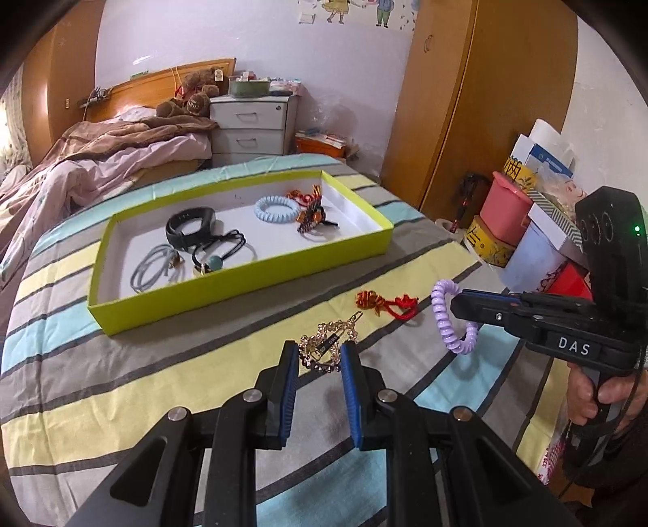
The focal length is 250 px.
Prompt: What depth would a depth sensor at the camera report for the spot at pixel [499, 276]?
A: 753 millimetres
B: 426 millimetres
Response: A

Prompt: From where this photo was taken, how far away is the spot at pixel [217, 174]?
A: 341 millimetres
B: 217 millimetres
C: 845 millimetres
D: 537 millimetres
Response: A

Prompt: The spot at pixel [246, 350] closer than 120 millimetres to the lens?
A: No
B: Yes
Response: A

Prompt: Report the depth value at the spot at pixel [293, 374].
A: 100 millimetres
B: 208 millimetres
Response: A

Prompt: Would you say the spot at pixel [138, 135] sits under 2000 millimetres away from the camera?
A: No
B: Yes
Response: B

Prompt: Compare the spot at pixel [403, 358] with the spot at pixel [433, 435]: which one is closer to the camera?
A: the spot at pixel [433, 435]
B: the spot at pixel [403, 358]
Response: A

